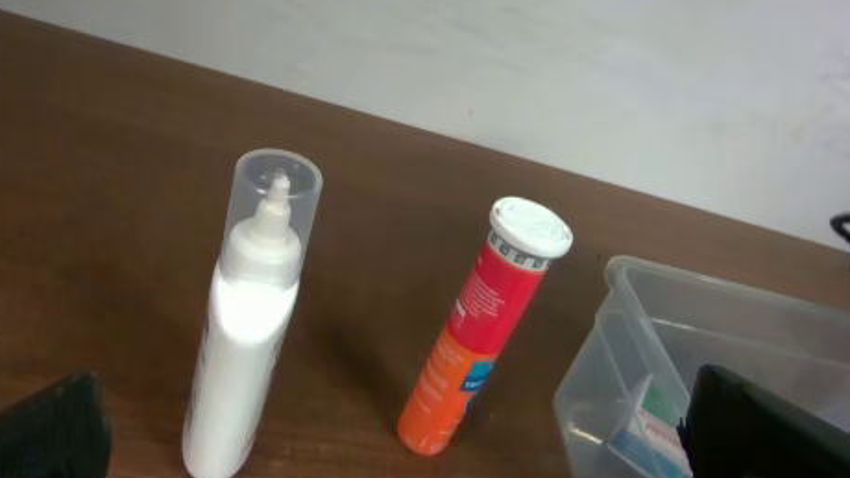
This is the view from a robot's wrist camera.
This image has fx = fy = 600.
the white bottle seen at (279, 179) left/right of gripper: left
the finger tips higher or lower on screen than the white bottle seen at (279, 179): lower
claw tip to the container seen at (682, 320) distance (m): 0.28
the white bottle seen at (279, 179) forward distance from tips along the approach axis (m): 0.11
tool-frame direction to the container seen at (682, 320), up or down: down
